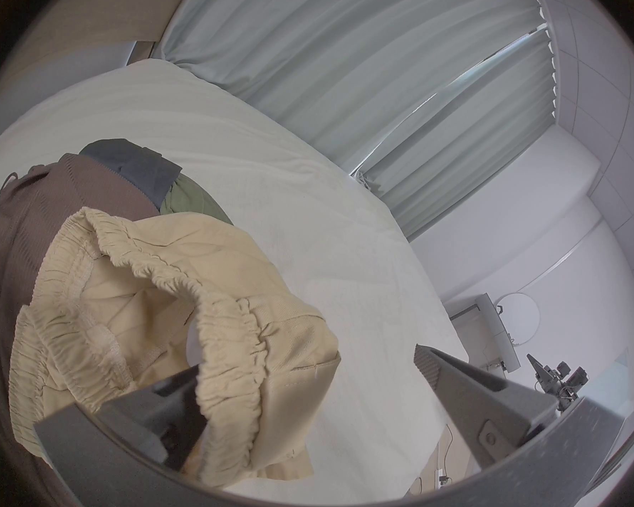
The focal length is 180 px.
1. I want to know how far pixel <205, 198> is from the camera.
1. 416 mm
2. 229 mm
2
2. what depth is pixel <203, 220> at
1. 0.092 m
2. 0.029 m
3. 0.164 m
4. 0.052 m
3
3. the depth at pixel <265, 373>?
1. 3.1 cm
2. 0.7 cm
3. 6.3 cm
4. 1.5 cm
3
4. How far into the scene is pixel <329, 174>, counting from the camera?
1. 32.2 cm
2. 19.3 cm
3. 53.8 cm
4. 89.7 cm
4
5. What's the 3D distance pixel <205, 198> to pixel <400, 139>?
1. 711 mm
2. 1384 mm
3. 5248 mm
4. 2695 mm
2
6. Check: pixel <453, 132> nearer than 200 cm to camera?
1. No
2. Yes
2
